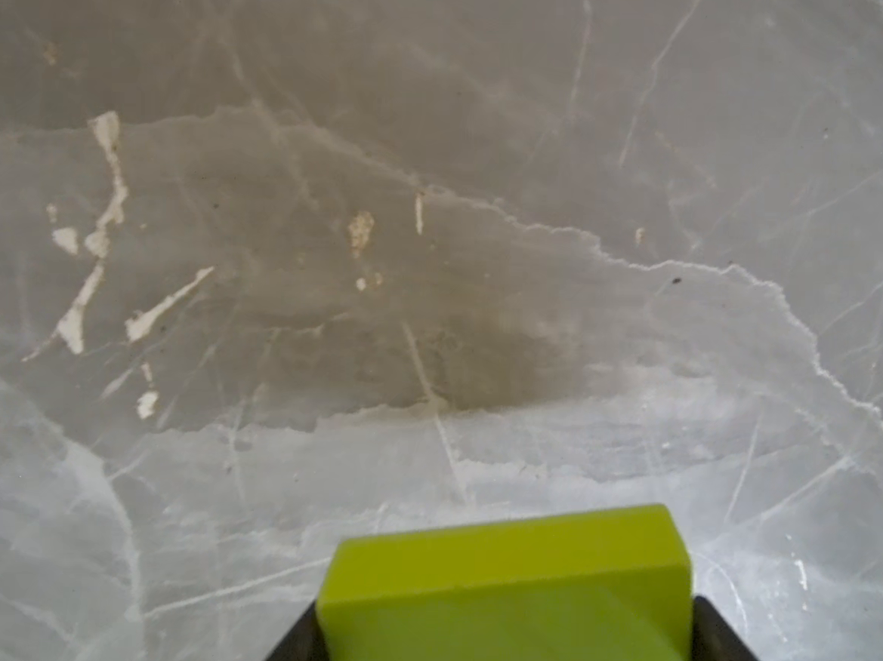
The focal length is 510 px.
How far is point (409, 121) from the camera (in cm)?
13.3
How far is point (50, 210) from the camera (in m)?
0.14
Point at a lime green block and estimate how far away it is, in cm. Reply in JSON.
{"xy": [506, 622], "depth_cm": 8.1}
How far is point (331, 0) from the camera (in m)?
0.13
